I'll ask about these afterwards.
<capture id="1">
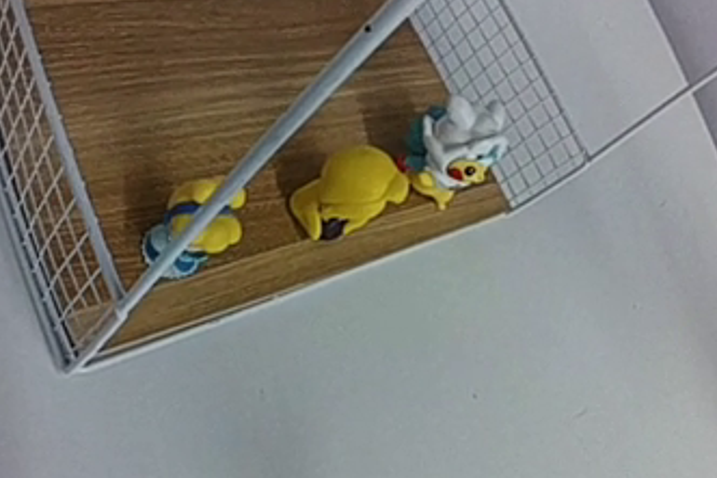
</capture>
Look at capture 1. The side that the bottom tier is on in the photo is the left.
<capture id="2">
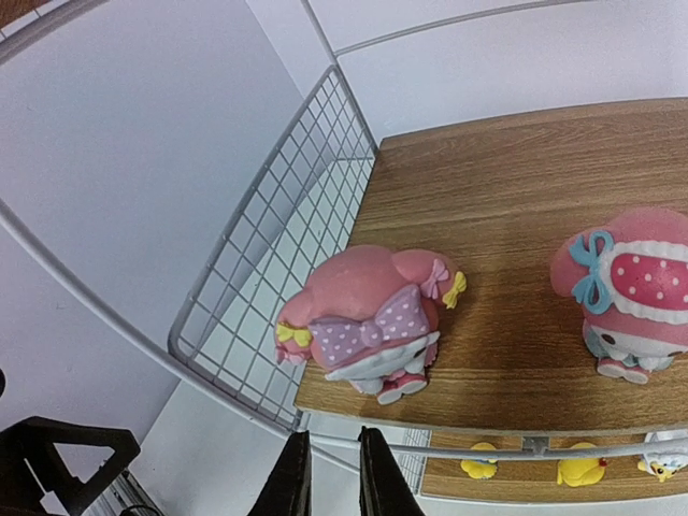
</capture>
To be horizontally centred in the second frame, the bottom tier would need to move left.
